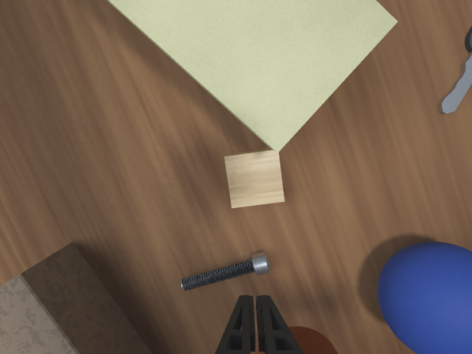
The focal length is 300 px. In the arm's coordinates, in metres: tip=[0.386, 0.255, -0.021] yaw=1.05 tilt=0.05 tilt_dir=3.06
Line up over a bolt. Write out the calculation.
Bolt: at (228, 272)
Where the gripper would land: (252, 243)
Offset right in the image ≈ -0.014 m
Offset up in the image ≈ -0.014 m
Image right, in the arm's axes = (cos(yaw), sin(yaw)) = (cos(1.05), sin(1.05)) = (0.498, 0.867)
Image up, in the arm's axes = (-sin(yaw), cos(yaw)) = (-0.867, 0.498)
Move = offset right · image right + offset up · image up = -0.014 · (0.498, 0.867) + (-0.014) · (-0.867, 0.498) = (0.005, -0.019) m
Target = tip + move = (0.386, 0.255) + (0.005, -0.019) = (0.391, 0.236) m
Length of the move = √(0.005² + (-0.019)²) = 0.01965 m
Lined up before moving (within 0.02 m)? 0.01965 < 0.02, so yes
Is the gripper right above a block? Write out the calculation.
Block: at (254, 178)
Where the gripper would land: (252, 243)
Offset right in the image ≈ 0.001 m
Offset up in the image ≈ 0.042 m
Image right, in the arm's axes = (cos(yaw), sin(yaw)) = (cos(1.05), sin(1.05)) = (0.498, 0.867)
Image up, in the arm's axes = (-sin(yaw), cos(yaw)) = (-0.867, 0.498)
Move = offset right · image right + offset up · image up = 0.001 · (0.498, 0.867) + 0.042 · (-0.867, 0.498) = (-0.036, 0.022) m
Target = tip + move = (0.386, 0.255) + (-0.036, 0.022) = (0.350, 0.277) m
Length of the move = √((-0.036)² + 0.022²) = 0.042 m
Lined up (within 0.02 m)? 0.042 ≥ 0.02, so no
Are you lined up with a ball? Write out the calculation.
Ball: at (428, 297)
Where the gripper would land: (252, 243)
Offset right in the image ≈ 0.076 m
Offset up in the image ≈ -0.005 m
Image right, in the arm's axes = (cos(yaw), sin(yaw)) = (cos(1.05), sin(1.05)) = (0.498, 0.867)
Image up, in the arm's axes = (-sin(yaw), cos(yaw)) = (-0.867, 0.498)
Move = offset right · image right + offset up · image up = 0.076 · (0.498, 0.867) + (-0.005) · (-0.867, 0.498) = (0.042, 0.063) m
Target = tip + move = (0.386, 0.255) + (0.042, 0.063) = (0.428, 0.318) m
Length of the move = √(0.042² + 0.063²) = 0.076 m
Lined up (within 0.02 m)? 0.076 ≥ 0.02, so no
